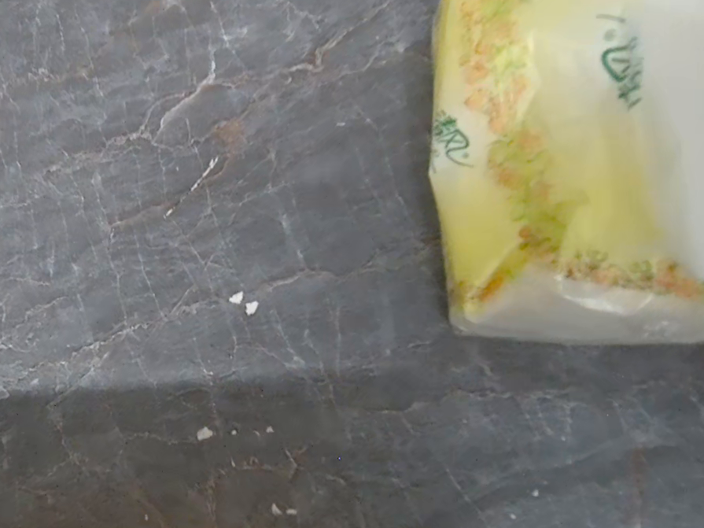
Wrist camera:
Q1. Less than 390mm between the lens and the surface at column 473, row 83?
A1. yes

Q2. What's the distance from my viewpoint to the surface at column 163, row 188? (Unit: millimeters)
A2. about 228mm

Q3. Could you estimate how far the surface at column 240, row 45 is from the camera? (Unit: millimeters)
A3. about 248mm

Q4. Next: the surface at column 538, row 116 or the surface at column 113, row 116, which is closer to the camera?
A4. the surface at column 538, row 116

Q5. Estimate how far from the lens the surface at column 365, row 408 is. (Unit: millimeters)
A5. about 206mm

